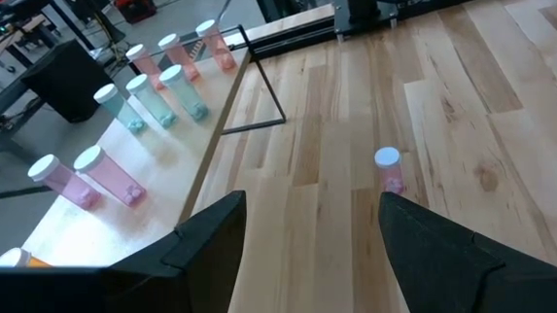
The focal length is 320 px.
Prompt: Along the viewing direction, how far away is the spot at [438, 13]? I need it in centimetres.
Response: About 59 centimetres from the camera.

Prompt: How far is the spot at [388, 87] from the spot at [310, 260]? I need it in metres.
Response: They're about 0.31 metres apart.

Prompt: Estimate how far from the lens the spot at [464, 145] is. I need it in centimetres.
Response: The depth is 38 centimetres.

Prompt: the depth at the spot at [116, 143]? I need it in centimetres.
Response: Depth: 41 centimetres.

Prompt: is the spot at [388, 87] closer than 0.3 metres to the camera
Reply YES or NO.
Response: NO

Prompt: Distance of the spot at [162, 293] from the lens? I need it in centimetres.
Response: It's roughly 5 centimetres from the lens.

